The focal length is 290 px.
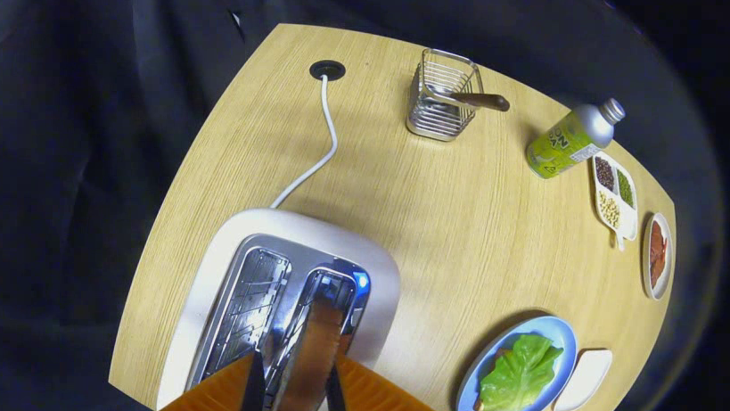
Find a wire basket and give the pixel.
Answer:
(441, 97)

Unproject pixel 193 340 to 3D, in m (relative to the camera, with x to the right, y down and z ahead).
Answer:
(-0.110, 0.103, 0.150)

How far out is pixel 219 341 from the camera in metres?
0.15

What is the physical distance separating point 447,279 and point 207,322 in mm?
274

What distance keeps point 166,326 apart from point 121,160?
0.47m

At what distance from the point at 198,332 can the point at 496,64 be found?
72.9cm

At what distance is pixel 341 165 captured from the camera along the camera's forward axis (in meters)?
0.38

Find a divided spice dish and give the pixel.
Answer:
(614, 193)

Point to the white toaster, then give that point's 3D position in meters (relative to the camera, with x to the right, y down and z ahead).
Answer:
[217,280], at (-0.095, 0.055, 0.166)

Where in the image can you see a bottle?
(571,141)

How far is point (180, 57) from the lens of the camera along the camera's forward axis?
545 millimetres

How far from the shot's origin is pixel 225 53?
2.142 ft

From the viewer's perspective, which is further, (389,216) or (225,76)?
(225,76)

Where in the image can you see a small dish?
(657, 255)

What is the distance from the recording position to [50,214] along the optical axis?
0.30 metres

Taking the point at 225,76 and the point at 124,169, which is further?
the point at 225,76

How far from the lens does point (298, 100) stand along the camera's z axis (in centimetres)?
40.9

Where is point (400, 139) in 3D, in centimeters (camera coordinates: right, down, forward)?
(5.2, -10.4, 39.7)

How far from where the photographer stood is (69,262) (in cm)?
34.7

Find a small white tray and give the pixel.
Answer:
(584, 378)

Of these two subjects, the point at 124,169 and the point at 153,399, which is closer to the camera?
the point at 153,399

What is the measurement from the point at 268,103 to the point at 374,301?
373 mm

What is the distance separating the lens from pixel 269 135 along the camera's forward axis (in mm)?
385
